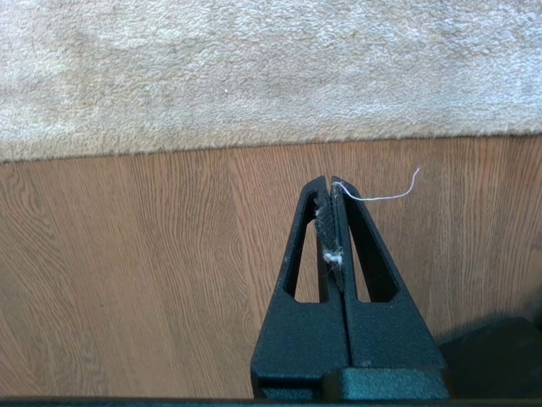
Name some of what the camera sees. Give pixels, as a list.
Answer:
- loose white thread [384,198]

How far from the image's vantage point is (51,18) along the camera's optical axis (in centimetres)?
40.9

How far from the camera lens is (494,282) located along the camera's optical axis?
47.7 centimetres

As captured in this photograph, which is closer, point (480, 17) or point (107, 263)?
point (480, 17)

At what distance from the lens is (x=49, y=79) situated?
0.435 metres

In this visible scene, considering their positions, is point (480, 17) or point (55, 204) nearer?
point (480, 17)

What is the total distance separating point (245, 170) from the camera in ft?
1.486

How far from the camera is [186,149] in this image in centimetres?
44.9

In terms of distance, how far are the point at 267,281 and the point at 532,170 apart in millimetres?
364

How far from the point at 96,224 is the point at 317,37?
37.3 cm

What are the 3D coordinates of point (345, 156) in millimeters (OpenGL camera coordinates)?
(90, 55, -430)

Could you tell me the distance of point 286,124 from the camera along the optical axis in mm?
417

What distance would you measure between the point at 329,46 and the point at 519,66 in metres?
0.198

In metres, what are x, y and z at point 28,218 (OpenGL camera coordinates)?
(-0.333, -0.021, -0.523)

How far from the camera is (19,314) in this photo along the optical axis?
0.595 metres

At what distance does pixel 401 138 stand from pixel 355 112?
0.064 meters

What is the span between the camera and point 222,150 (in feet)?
1.468
